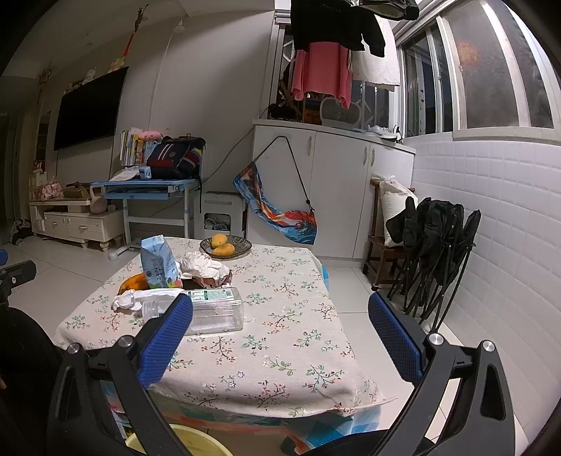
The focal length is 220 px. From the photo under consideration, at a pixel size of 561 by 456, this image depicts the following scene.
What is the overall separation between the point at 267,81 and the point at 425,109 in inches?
53.77

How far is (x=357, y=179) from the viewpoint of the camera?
54.11 inches

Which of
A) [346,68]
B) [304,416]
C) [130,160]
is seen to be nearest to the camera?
[304,416]

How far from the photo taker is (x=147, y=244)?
0.296 metres

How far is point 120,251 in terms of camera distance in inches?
53.31

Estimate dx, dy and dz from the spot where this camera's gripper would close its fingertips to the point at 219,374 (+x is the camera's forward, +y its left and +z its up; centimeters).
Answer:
(9.3, 7.8, -13.6)

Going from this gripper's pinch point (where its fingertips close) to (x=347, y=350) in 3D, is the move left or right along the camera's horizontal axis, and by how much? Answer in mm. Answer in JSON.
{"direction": "right", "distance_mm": 96}

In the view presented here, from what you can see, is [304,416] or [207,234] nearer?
[304,416]

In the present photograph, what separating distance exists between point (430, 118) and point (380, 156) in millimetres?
695

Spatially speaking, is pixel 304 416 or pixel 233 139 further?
pixel 233 139

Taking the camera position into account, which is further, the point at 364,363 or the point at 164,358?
the point at 364,363

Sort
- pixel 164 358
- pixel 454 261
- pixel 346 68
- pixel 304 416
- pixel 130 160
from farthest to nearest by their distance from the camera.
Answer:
1. pixel 130 160
2. pixel 346 68
3. pixel 454 261
4. pixel 304 416
5. pixel 164 358

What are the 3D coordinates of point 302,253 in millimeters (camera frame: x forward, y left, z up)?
(642, -65, -54)

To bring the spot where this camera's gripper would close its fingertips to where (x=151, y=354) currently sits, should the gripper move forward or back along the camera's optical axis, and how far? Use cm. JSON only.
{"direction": "back", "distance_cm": 6.7}

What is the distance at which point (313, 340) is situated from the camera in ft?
0.978

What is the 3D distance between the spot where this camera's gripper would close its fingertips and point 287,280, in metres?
0.362

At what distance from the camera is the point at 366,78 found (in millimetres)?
1101

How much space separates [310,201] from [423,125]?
4.128 ft

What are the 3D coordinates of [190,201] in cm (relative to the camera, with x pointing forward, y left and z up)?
(144.0, 64.8, 24.8)

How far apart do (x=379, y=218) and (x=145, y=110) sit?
2.099 meters

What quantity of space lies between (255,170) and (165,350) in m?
1.328

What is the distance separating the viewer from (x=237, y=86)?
1371mm

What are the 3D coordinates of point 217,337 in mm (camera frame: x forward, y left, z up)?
(291, 95, -153)

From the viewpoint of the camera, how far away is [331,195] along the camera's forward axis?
1.402 meters

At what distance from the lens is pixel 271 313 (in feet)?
1.200

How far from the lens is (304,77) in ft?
3.789

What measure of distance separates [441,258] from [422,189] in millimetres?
726
